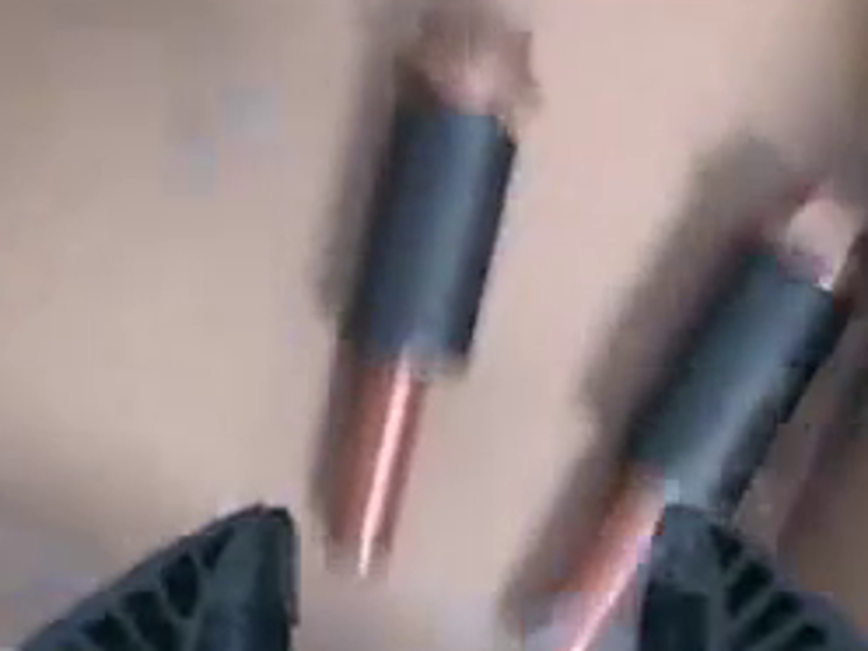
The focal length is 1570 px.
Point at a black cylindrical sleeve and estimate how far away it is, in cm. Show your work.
Pixel: (442, 183)
Edge pixels: (404, 355), (459, 109)
Span in pixels = √((459 - 404)² + (355 - 109)²) = 252 px
Real span ≈ 3.4 cm
Depth = focal length × real span / span in pixels = 1570 × 3.4 / 252 = 21.2 cm
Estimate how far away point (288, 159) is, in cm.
22.0
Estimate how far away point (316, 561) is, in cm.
21.6
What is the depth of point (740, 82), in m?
0.223
